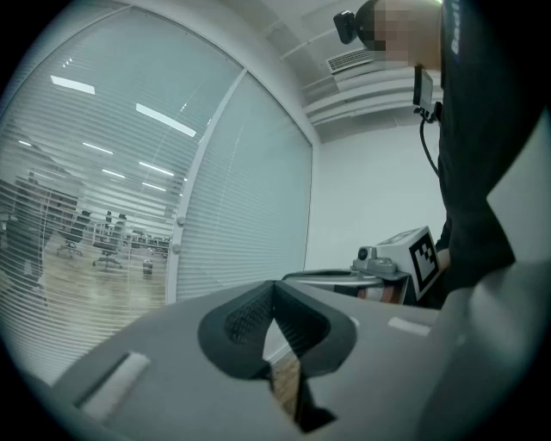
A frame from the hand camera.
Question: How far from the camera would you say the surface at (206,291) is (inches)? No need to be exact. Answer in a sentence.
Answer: The distance between the lens and the surface at (206,291) is 19 in.

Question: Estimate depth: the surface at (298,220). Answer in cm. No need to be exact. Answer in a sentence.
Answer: Looking through the camera, the surface at (298,220) is about 104 cm away.

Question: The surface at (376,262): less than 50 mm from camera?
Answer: No

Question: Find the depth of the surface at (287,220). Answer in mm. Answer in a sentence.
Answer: Along the camera's viewing axis, the surface at (287,220) is 935 mm out.

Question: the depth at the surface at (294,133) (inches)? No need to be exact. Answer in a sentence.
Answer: Looking through the camera, the surface at (294,133) is about 41 in away.

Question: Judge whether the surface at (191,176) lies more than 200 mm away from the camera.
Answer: Yes

